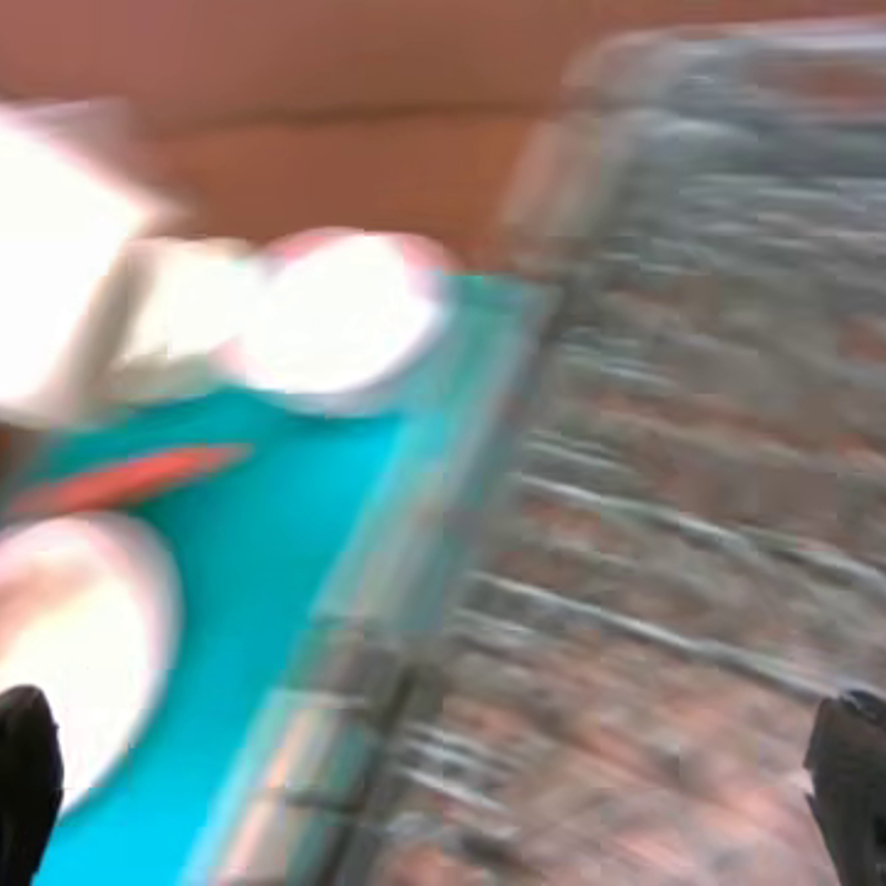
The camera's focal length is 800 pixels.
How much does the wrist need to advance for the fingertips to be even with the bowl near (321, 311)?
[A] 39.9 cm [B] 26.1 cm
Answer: [A] 39.9 cm
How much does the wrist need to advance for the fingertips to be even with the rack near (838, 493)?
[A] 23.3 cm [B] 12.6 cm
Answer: [A] 23.3 cm
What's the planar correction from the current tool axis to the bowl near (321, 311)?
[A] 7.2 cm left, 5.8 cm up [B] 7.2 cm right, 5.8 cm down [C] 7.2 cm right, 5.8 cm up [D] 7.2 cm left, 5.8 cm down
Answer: [D] 7.2 cm left, 5.8 cm down
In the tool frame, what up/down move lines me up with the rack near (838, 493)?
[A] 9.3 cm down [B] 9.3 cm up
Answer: [A] 9.3 cm down
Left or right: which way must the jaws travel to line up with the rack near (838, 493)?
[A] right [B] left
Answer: [A] right
